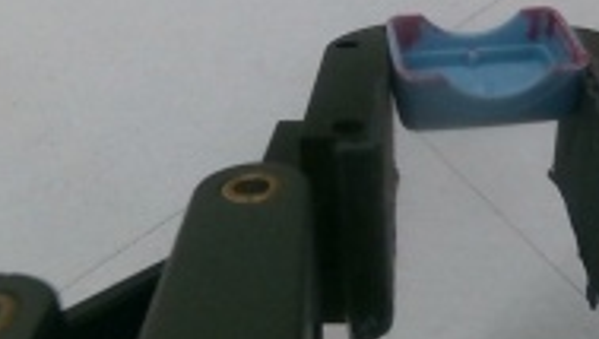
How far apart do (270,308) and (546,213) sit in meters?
0.112

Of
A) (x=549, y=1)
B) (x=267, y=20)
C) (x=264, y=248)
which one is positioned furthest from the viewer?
(x=267, y=20)

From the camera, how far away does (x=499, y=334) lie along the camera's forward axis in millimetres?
145

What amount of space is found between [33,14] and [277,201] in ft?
0.639

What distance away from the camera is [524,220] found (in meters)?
0.157

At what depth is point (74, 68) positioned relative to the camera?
0.224 m

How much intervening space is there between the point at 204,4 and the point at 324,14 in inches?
1.60

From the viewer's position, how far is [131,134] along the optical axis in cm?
20.3

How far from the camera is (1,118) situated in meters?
0.220

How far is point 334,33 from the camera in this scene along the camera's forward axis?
0.206 meters

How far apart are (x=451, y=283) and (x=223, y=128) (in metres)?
0.079

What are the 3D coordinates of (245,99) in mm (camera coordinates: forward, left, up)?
(200, 14, 20)

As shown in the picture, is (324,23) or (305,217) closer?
(305,217)

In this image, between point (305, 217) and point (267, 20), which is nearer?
point (305, 217)

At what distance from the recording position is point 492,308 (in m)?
0.148

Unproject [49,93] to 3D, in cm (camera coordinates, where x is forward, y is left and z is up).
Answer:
(22.0, 7.2, 2.3)

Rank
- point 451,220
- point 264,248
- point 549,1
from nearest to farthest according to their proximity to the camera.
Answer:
point 264,248
point 451,220
point 549,1

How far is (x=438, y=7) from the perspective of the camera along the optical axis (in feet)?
0.659

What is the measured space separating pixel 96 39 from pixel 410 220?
0.398ft

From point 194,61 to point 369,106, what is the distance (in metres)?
0.139

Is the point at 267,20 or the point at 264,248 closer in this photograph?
the point at 264,248

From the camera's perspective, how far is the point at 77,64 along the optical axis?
225 millimetres

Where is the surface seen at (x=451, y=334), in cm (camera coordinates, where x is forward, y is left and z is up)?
(14.8, -3.3, -3.6)
